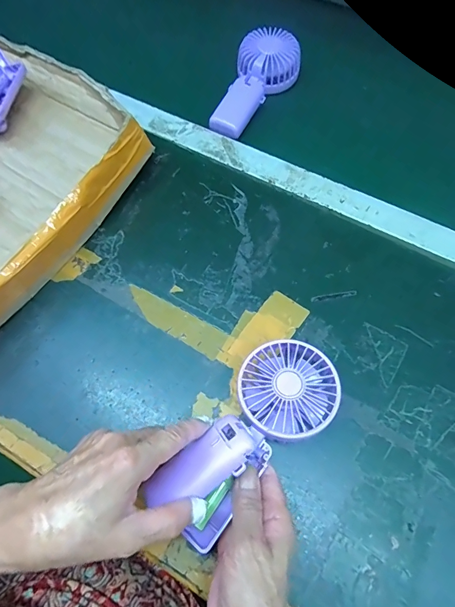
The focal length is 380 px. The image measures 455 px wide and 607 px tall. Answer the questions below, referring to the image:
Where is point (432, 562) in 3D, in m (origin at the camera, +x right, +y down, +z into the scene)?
(0.168, 0.212, 0.310)

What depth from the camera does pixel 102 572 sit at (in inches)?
12.90

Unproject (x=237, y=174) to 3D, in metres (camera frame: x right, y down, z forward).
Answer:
(0.013, -0.163, 0.480)

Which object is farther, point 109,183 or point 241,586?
point 109,183

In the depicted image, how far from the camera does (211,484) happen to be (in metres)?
0.280

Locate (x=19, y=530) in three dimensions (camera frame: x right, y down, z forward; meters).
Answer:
(-0.124, 0.135, 0.224)

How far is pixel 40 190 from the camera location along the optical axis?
0.465m

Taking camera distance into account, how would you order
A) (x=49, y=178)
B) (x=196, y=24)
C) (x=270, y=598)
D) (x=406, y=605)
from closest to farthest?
(x=270, y=598) < (x=406, y=605) < (x=49, y=178) < (x=196, y=24)

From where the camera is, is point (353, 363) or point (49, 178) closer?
point (353, 363)

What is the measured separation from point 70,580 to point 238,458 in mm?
177

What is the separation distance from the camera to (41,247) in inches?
14.71

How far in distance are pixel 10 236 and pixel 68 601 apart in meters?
0.361

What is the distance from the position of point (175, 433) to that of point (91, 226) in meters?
0.267

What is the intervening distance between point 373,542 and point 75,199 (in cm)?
41.8

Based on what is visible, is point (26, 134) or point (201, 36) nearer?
point (26, 134)

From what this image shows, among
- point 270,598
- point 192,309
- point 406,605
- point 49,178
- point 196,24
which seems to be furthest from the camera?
point 196,24

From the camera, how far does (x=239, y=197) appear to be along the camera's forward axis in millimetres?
469

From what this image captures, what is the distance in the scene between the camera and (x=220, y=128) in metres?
0.504

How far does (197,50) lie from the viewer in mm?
871

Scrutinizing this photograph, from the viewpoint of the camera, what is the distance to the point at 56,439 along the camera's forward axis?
0.348m

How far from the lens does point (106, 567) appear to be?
33.3 cm

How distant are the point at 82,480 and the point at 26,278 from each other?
0.221 meters

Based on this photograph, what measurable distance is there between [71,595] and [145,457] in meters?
0.149
